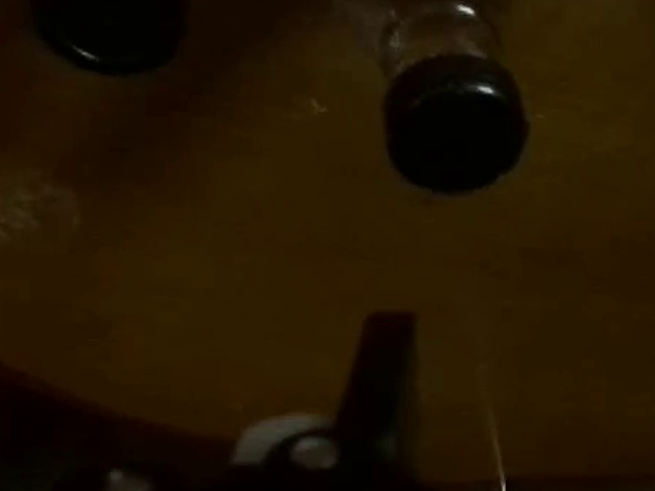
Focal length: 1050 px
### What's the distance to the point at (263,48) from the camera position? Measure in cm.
Approximately 51.2 centimeters

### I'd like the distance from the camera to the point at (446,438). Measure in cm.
Approximately 75.2 centimeters

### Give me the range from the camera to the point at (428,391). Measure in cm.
Approximately 71.0 centimeters

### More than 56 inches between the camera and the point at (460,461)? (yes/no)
No

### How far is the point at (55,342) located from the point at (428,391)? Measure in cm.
Approximately 23.6 centimeters

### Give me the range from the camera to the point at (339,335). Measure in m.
Approximately 0.665 meters

